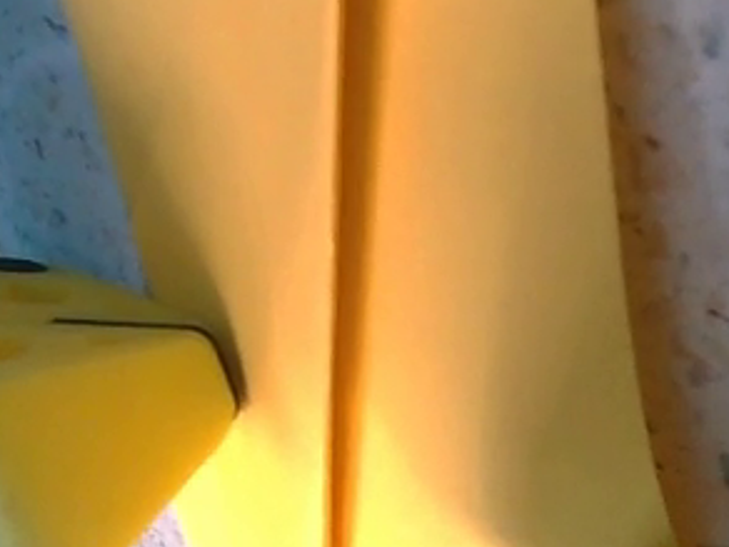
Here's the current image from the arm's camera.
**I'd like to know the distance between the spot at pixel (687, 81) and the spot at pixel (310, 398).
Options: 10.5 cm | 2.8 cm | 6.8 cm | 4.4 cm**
6.8 cm

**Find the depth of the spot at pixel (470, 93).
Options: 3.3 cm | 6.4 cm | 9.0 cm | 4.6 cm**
9.0 cm

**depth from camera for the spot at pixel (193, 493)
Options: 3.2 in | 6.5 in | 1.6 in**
6.5 in

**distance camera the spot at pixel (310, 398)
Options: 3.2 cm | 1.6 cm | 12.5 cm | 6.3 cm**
12.5 cm

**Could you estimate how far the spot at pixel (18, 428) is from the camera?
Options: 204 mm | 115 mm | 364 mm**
115 mm

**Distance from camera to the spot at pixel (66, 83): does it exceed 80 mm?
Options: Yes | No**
Yes

